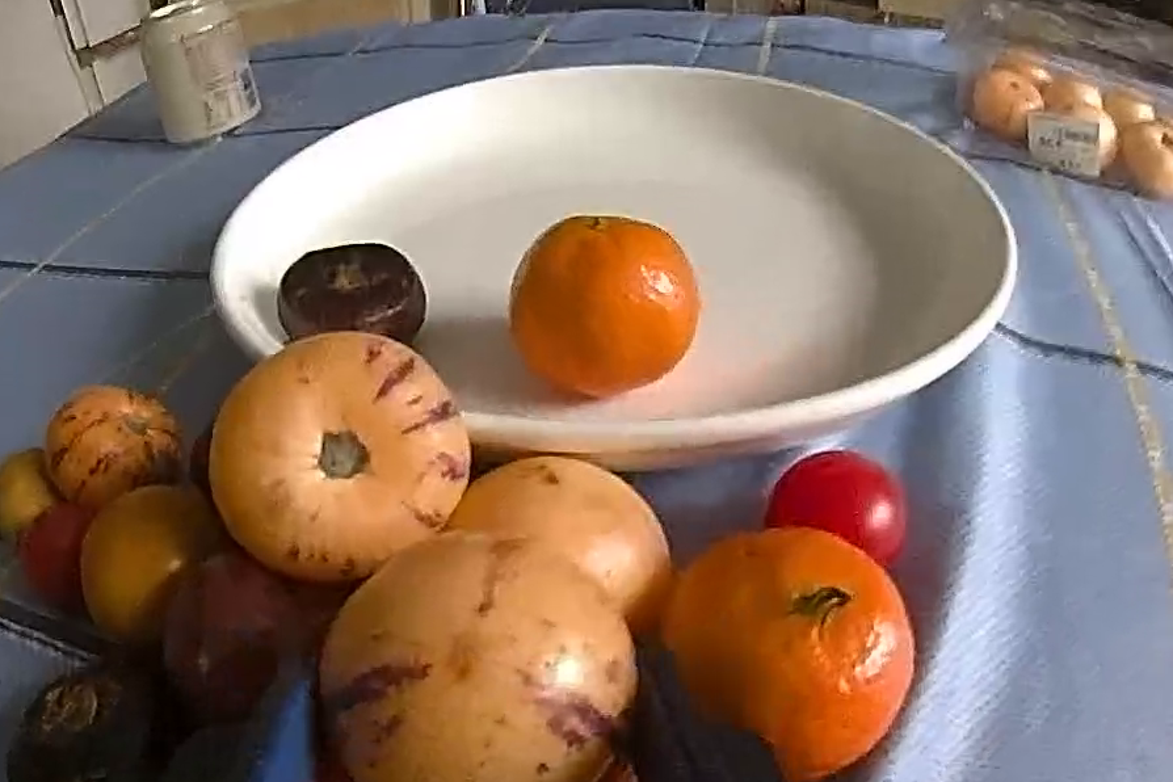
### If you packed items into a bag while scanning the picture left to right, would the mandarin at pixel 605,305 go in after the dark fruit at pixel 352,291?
yes

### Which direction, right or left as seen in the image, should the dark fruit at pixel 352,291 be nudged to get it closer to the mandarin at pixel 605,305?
right

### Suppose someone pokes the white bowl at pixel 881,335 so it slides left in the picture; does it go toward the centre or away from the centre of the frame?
toward the centre

